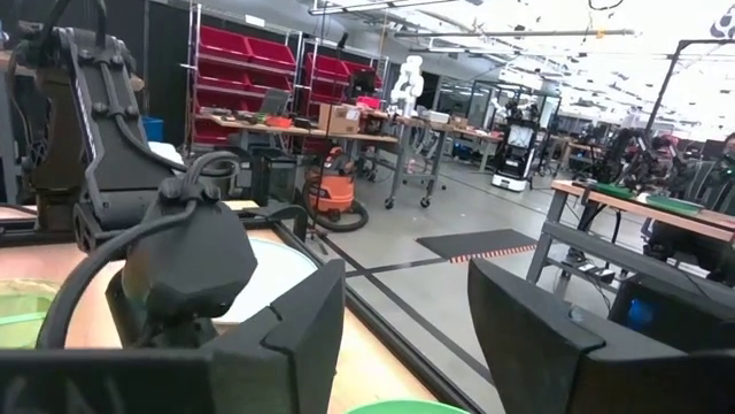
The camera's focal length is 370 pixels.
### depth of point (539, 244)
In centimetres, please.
Point (539, 244) sits about 257.5 centimetres away.

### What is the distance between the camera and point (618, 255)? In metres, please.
About 2.140 metres from the camera.

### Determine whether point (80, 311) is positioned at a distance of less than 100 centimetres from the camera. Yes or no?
Yes.

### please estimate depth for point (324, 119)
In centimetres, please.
I'd estimate 323.6 centimetres.

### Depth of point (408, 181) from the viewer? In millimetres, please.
Approximately 4924 millimetres.

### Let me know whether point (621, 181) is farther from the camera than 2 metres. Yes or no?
Yes.

